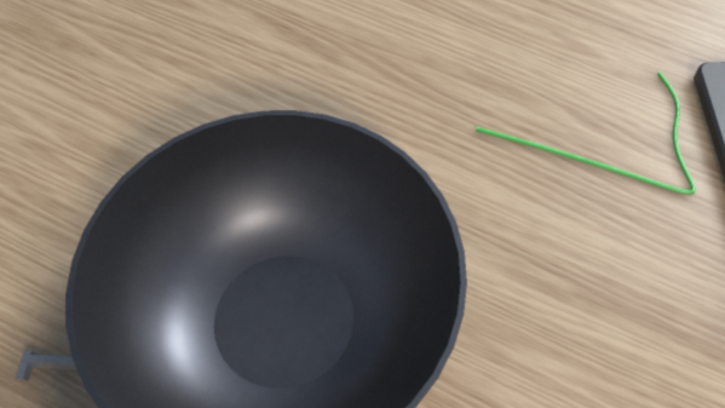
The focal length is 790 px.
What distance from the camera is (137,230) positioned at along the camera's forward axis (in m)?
0.418

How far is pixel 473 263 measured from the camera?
0.450 m

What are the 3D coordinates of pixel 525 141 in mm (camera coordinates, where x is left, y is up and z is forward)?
(-101, 39, 485)

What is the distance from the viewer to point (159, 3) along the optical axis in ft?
1.783

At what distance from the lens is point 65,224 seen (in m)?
0.466

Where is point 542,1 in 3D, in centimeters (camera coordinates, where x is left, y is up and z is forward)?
(-12.6, 14.2, 54.3)

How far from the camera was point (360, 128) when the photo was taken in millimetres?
413

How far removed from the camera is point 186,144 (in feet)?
1.364

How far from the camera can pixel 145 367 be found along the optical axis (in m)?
0.400

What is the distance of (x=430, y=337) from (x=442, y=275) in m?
0.031

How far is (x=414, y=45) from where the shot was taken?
20.67 inches

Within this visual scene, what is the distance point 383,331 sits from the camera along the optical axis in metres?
0.423

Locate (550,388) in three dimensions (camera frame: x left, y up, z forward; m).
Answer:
(-0.099, -0.097, 0.416)
